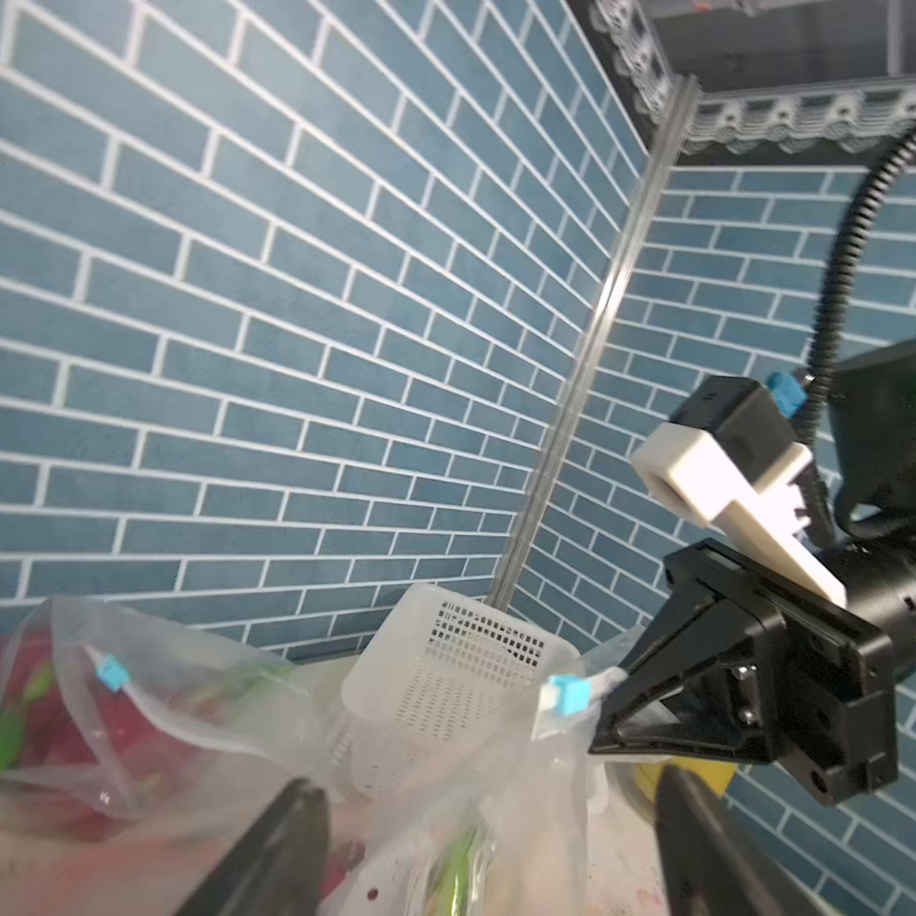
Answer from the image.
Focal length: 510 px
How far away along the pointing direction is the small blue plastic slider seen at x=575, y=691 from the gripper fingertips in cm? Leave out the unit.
7.7
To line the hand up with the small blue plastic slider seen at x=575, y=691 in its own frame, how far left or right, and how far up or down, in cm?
right by 3.2; down by 6.1
